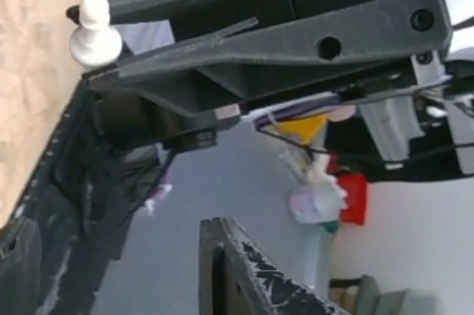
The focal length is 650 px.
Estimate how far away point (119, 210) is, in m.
0.628
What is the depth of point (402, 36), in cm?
21.5
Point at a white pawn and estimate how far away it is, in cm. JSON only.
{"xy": [96, 41], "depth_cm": 18.6}
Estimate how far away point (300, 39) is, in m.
0.213
